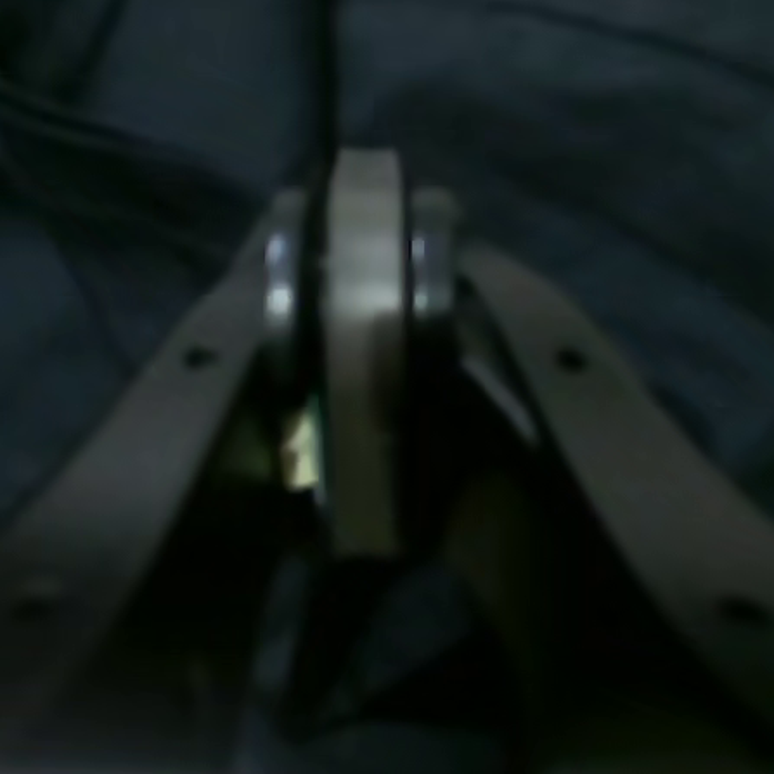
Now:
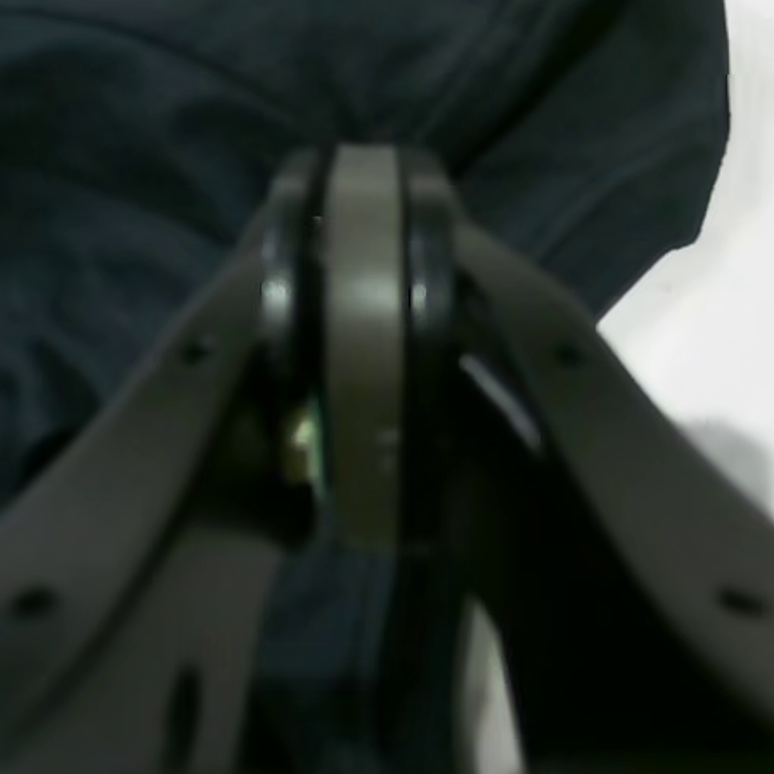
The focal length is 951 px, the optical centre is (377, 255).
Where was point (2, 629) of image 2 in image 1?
on the gripper
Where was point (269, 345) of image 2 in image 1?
on the gripper
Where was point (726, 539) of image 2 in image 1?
on the gripper
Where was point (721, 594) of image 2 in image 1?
on the gripper
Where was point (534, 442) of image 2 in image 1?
on the gripper
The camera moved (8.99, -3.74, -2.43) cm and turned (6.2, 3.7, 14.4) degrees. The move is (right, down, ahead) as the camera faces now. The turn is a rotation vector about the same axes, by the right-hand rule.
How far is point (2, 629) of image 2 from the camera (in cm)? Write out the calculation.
In image 1: it moves with the camera, so can't triangulate
Depth: about 5.5 cm
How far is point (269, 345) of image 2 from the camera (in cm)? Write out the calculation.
In image 1: it moves with the camera, so can't triangulate
Depth: about 9.2 cm
